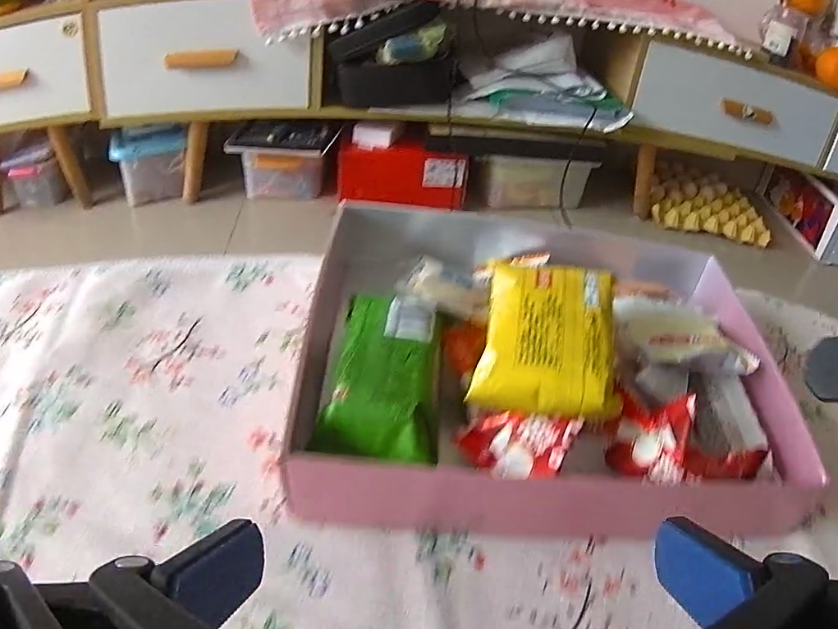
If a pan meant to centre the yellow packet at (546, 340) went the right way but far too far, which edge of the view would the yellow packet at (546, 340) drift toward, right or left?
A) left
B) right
A
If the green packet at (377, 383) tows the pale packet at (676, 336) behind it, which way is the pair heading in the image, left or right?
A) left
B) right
A
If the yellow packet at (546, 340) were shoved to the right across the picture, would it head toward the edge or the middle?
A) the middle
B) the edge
B
